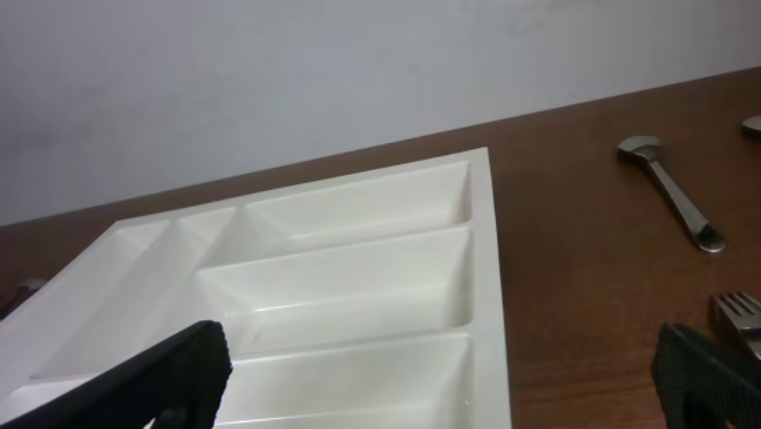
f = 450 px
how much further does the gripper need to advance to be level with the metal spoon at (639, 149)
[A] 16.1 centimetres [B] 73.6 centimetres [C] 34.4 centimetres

C

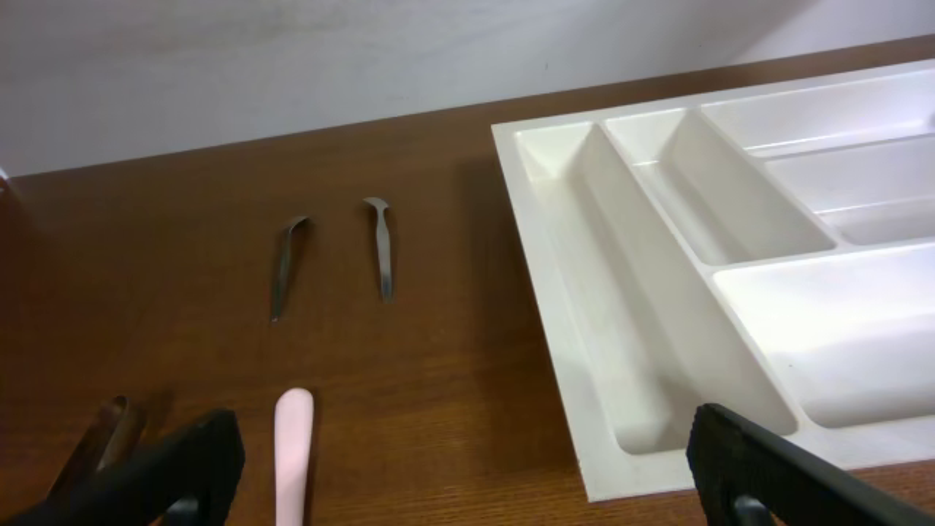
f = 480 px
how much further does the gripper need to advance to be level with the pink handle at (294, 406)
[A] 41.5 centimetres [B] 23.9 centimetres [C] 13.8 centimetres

C

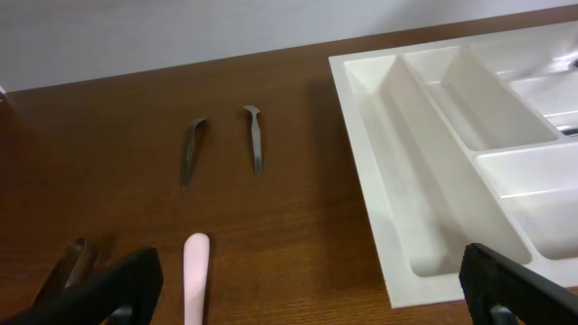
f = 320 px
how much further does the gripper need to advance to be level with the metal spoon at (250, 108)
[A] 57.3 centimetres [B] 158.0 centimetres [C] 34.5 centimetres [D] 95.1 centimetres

C

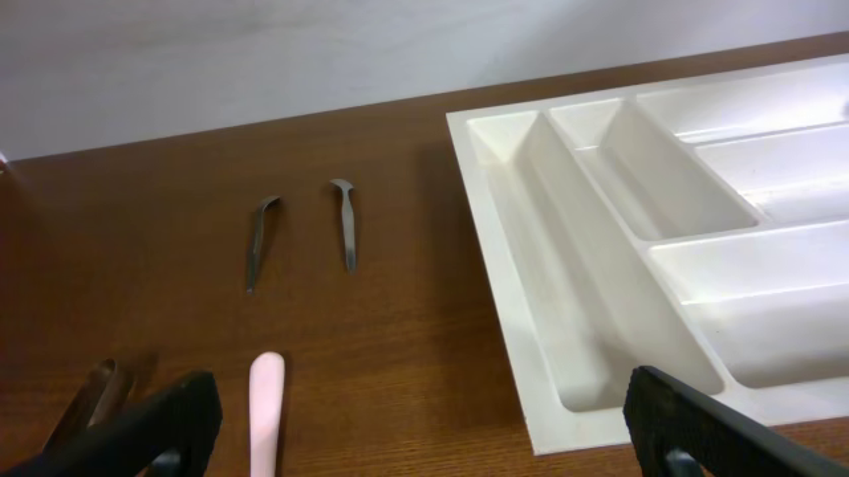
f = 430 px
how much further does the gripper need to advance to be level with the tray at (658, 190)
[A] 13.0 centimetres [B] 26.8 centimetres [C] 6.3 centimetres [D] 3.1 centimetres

B

